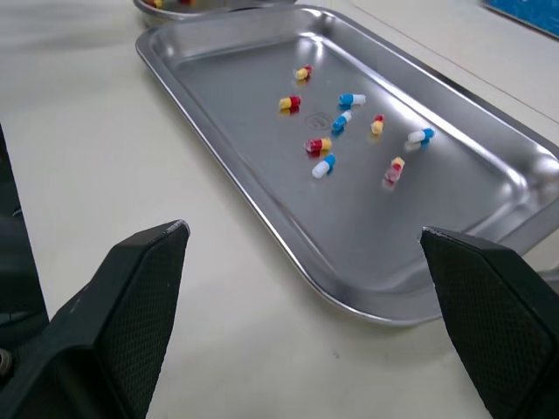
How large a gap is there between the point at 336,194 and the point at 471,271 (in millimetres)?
145

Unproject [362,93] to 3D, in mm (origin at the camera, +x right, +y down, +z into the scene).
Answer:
(76, -108, 304)

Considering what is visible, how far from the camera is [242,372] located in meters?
0.146

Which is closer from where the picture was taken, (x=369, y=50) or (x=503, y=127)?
(x=503, y=127)

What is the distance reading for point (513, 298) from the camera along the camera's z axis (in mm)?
63

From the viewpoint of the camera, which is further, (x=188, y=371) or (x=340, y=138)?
(x=340, y=138)

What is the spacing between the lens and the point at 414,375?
0.496 feet

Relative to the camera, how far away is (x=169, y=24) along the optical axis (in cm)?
29.2

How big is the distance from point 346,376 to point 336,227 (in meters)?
0.083

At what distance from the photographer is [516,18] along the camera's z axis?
1.508 ft

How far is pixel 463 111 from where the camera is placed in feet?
0.881

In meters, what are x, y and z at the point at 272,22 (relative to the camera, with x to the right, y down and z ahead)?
(-0.005, -0.192, 0.338)

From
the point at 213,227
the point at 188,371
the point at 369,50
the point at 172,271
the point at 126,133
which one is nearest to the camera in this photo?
the point at 172,271

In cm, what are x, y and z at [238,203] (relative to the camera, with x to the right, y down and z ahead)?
(-2.4, -0.6, 21.0)

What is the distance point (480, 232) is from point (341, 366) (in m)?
0.127

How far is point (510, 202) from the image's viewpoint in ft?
0.754

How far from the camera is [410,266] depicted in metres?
0.187

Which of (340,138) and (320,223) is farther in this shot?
(340,138)

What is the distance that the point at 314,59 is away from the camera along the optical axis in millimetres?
336

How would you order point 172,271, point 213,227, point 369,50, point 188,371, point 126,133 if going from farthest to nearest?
point 369,50
point 126,133
point 213,227
point 188,371
point 172,271

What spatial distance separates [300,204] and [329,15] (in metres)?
0.245

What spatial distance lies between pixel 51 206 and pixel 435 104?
0.970 ft

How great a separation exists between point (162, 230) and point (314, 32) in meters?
0.345
